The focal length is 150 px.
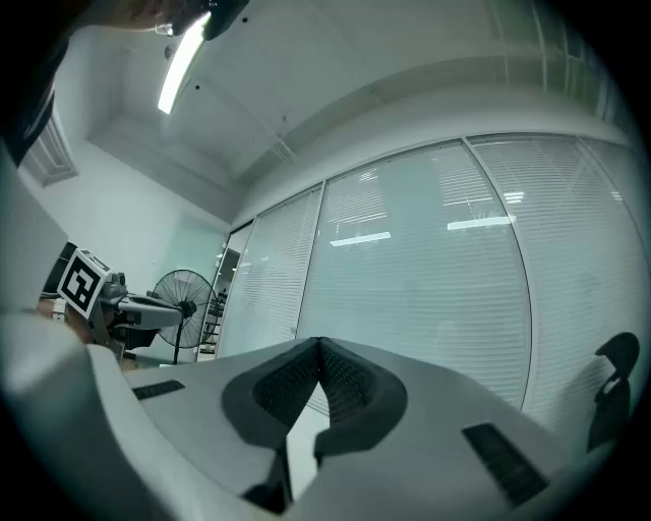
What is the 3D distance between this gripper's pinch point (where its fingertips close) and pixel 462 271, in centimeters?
67.4

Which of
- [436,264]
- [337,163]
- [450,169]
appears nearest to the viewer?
[436,264]

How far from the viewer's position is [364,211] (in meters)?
0.882

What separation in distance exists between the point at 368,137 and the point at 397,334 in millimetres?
1518

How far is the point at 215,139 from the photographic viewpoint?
64.32 inches

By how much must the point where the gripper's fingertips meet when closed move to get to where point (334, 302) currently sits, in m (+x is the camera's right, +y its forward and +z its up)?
(0.048, 0.660, -0.169)

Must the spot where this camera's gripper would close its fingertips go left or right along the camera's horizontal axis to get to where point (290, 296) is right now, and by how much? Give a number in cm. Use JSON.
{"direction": "left", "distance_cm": 22.0}

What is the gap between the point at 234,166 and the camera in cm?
208.1

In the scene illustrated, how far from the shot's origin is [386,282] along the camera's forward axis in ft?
2.173

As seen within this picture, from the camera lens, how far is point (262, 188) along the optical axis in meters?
1.981

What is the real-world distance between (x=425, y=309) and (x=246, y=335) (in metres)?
1.210

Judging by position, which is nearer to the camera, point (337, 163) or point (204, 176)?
point (337, 163)

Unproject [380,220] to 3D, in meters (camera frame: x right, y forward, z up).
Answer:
(0.298, 0.796, 0.212)

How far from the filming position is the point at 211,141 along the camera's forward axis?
5.420ft

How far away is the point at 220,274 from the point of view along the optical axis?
2.015 m

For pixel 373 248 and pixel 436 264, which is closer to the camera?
pixel 436 264

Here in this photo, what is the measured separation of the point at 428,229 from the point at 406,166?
500 mm

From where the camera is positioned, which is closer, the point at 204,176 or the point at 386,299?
the point at 386,299

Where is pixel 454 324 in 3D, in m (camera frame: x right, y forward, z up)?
(0.476, 0.448, -0.241)

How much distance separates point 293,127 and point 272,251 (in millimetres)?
1575

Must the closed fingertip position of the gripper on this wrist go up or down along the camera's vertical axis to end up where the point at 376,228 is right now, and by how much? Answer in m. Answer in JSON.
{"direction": "up", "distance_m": 0.219}

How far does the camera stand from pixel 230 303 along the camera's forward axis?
136.6 cm

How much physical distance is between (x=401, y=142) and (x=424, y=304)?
1.127m

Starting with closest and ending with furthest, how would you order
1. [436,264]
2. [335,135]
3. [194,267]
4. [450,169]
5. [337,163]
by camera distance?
[436,264], [450,169], [337,163], [335,135], [194,267]

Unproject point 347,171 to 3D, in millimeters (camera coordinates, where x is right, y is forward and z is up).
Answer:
(167, 1105, 690)

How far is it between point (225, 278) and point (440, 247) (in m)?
2.532

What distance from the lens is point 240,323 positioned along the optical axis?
45.44 inches
